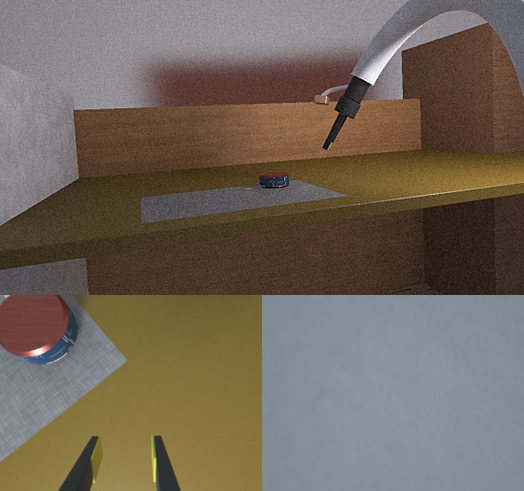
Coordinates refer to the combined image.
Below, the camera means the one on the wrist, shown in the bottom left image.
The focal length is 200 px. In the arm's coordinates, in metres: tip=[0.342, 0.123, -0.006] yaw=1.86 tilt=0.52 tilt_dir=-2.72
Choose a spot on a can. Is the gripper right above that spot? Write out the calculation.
Can: at (36, 327)
Going straight down, the gripper lands at: (139, 438)
Error right in the image ≈ -0.109 m
Error up in the image ≈ 0.119 m
Image right, in the arm's axes = (cos(yaw), sin(yaw)) = (cos(1.86), sin(1.86)) = (-0.285, 0.958)
Image up, in the arm's axes = (-sin(yaw), cos(yaw)) = (-0.958, -0.285)
Move = error right · image right + error up · image up = -0.109 · (-0.285, 0.958) + 0.119 · (-0.958, -0.285) = (-0.083, -0.138) m
Target = tip + move = (0.342, 0.123) + (-0.083, -0.138) = (0.259, -0.015) m
Length of the move = √((-0.083)² + (-0.138)²) = 0.161 m
Lined up (within 0.02 m)? 0.161 ≥ 0.02, so no
